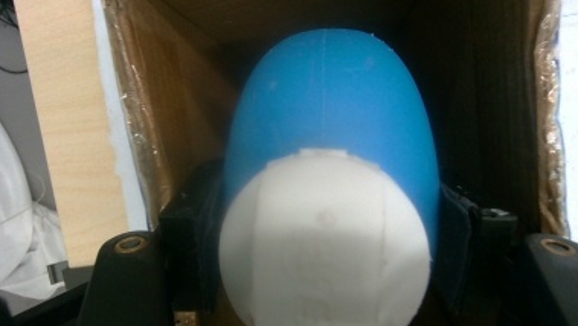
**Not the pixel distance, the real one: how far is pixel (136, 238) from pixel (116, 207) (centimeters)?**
Around 24.7 cm.

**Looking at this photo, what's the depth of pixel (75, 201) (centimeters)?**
Around 29.7 cm.

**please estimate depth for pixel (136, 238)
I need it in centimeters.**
Around 7.4 cm.

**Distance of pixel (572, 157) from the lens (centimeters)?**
Around 21.6 cm.

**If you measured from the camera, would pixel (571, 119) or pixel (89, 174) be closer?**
Pixel (571, 119).

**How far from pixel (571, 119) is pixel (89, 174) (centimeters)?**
Around 37.0 cm.

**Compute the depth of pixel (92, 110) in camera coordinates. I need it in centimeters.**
Around 28.4 cm.

